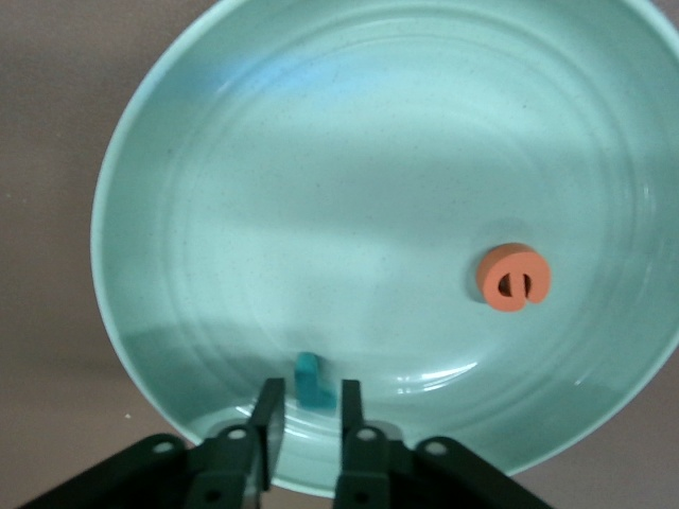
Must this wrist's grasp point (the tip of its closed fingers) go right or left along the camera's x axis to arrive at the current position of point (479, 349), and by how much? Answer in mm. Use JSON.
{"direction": "right", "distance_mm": 68}

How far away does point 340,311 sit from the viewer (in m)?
0.160

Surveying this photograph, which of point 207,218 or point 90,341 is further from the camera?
point 90,341

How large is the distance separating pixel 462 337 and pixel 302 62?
11.9 cm

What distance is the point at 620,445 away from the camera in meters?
0.206

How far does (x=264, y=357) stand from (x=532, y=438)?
118 mm

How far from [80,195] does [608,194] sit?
18.3cm

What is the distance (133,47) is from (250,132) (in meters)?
0.043

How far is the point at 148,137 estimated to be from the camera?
11.3cm

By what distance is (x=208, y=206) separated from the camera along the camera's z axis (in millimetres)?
136

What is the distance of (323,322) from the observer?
162 mm

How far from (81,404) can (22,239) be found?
0.081 meters

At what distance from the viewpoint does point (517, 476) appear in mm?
214

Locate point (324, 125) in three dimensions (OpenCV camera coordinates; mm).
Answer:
(-6, -41, 130)

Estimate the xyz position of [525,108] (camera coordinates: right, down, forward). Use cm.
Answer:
(5.8, -4.7, 12.9)

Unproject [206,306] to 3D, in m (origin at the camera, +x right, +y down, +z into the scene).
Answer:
(-0.051, 0.019, 0.153)

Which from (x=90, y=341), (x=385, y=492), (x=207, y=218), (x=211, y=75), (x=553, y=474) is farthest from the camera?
(x=553, y=474)

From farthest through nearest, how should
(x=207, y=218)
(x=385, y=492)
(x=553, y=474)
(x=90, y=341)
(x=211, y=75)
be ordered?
(x=553, y=474) > (x=90, y=341) > (x=207, y=218) > (x=211, y=75) > (x=385, y=492)

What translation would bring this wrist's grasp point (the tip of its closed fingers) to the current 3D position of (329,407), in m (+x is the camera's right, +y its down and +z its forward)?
(0.005, 0.005, 0.012)

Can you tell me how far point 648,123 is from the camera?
12.3 centimetres

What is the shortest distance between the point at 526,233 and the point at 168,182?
0.124 metres

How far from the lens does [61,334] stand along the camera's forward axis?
16.7 centimetres

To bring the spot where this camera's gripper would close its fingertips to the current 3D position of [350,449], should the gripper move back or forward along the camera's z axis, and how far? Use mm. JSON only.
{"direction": "back", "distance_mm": 52}

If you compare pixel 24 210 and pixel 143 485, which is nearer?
pixel 143 485

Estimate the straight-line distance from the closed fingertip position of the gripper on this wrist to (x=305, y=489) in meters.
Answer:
0.038

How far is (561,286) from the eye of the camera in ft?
0.517
